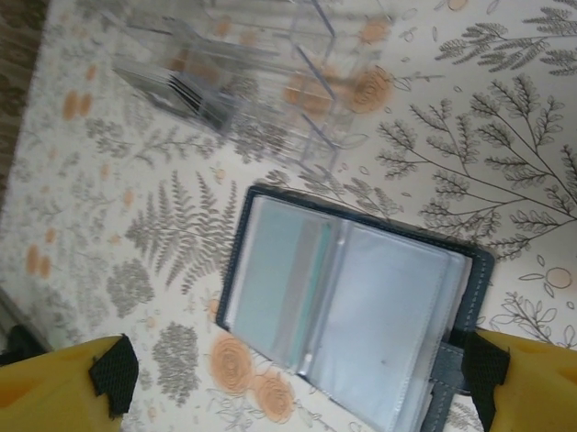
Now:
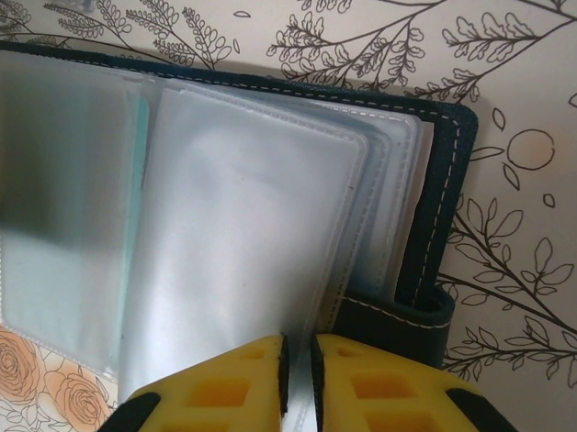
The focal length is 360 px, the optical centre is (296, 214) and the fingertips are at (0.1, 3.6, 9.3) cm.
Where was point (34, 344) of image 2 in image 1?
[252, 356]
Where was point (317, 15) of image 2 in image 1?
[445, 200]
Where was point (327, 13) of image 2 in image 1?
[451, 199]
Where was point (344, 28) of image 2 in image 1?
[459, 208]
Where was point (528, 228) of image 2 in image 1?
[560, 319]
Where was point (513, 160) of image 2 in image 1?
[549, 281]
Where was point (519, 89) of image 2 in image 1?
[550, 247]
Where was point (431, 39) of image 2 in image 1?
[504, 218]
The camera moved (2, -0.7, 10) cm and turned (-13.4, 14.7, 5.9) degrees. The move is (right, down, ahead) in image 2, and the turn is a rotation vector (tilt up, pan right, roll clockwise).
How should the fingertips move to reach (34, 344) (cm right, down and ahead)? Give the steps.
In image 1: (252, 356)
Lens distortion: small
With the camera's turn undone = (252, 356) rotated by (13.4, -14.7, -5.9) degrees = (170, 279)
Shift in x = 170 - 34 = 136 px
Pixels from centre = 170 - 296 = -126 px
Depth = (focal length * move right - pixels from centre * move ahead) / shift = (360 * 2 - (-126) * 10) / 136 = (720 - (-1260)) / 136 = 1980 / 136 = 14.6 cm
Right of the camera ≈ -10.8 cm
Down from the camera ≈ 5.4 cm
From the fingertips = (right, down, depth) - fingertips = (-10.8, 5.4, 14.6) - (0.1, 3.6, 9.3) = (-10.9, 1.8, 5.3) cm
Between the fingers? no
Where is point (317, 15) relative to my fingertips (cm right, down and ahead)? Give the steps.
In image 1: (445, 200)
Lens distortion: small
With the camera's turn undone = (445, 200) rotated by (13.4, -14.7, -5.9) degrees = (342, 107)
Shift in y = 107 - 15 = 92 px
Pixels from centre = 107 - 214 = -107 px
Depth = (focal length * move down - pixels from centre * move ahead) / shift = (360 * (-0.7) - (-107) * 10) / 92 = (-252 - (-1070)) / 92 = 818 / 92 = 8.9 cm
Right of the camera = (x - centre x) * depth / focal length = (317 - 296) * 8.9 / 360 = 0.5 cm
Down from the camera = (y - centre y) * depth / focal length = (15 - 214) * 8.9 / 360 = -4.9 cm
From the fingertips = (right, down, depth) - fingertips = (0.5, -4.9, 8.9) - (0.1, 3.6, 9.3) = (0.4, -8.5, -0.4) cm
Between the fingers? no
